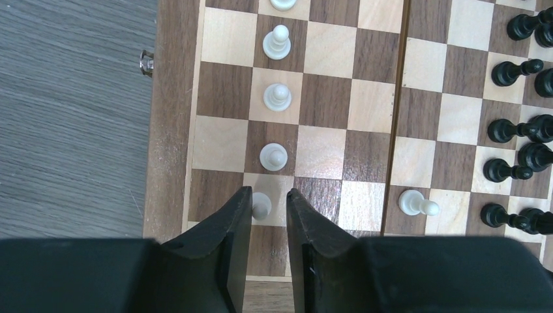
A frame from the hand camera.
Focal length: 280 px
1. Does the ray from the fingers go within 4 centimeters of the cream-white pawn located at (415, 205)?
No
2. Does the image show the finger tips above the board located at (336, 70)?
No
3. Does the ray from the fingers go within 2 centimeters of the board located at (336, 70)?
No
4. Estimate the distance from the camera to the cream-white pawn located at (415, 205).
16.8 centimeters
